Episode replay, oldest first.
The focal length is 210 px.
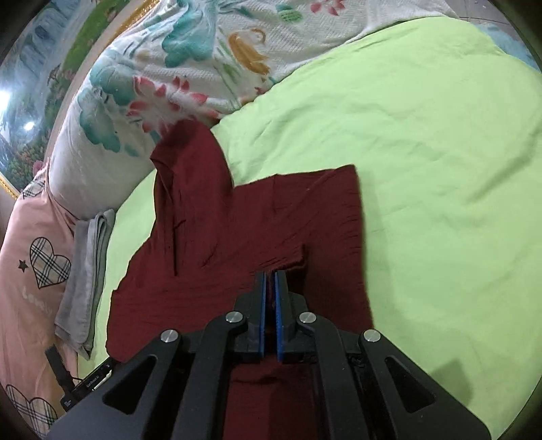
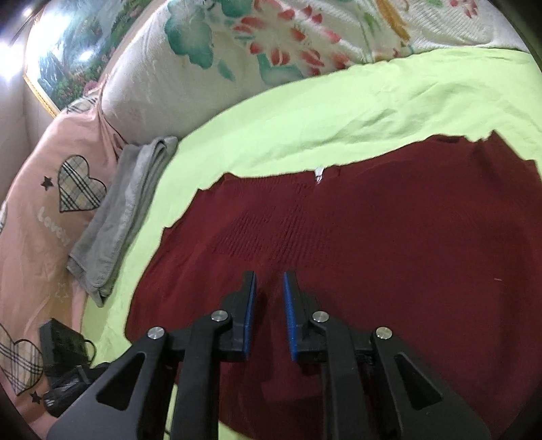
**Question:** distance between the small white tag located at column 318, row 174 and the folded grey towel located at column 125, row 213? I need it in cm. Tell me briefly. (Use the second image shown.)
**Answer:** Best guess: 47cm.

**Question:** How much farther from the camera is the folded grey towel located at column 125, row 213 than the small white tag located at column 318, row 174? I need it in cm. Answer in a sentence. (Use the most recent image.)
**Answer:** It's 23cm farther away.

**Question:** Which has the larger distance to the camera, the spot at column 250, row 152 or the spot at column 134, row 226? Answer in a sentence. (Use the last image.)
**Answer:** That would be the spot at column 134, row 226.

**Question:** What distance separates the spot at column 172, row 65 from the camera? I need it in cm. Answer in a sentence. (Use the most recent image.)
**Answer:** The depth is 34cm.

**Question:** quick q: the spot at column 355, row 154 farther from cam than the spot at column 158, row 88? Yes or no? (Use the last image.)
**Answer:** No

